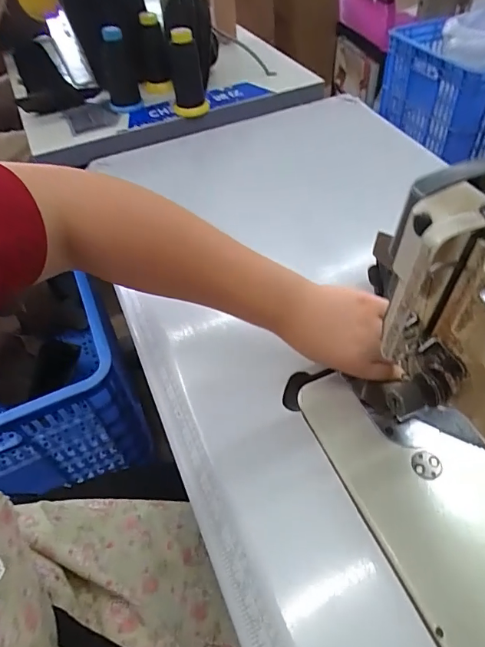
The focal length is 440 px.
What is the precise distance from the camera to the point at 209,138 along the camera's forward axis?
0.749 m

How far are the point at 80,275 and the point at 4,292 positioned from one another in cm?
38.9

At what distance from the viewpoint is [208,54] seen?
0.780 m

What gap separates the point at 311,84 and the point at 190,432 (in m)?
0.688

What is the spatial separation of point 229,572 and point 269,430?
120mm

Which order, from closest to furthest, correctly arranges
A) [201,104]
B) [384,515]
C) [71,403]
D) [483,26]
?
1. [384,515]
2. [71,403]
3. [201,104]
4. [483,26]

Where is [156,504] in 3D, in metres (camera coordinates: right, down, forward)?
(-0.102, 0.216, 0.524)

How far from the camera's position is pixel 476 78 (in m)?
1.007

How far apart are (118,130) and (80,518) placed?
0.583m

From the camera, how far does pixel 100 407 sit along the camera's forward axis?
2.266 ft

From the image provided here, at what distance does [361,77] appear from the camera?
1.610m

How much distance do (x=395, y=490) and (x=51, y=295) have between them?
0.850 m

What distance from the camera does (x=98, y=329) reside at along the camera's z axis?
0.671 meters

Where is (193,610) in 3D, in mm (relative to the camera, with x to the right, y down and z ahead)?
(-54, 313, 477)

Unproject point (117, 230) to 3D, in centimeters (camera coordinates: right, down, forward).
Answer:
(-9.3, -6.9, 32.9)

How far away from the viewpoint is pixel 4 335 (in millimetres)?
870

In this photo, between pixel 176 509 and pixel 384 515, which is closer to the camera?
pixel 384 515

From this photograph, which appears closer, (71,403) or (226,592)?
(226,592)

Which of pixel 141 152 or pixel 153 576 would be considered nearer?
pixel 153 576

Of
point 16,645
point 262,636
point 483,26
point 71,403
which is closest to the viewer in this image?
point 16,645

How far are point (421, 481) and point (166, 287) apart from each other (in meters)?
0.268

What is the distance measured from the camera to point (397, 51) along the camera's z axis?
1190 millimetres

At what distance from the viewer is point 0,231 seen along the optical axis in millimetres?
276
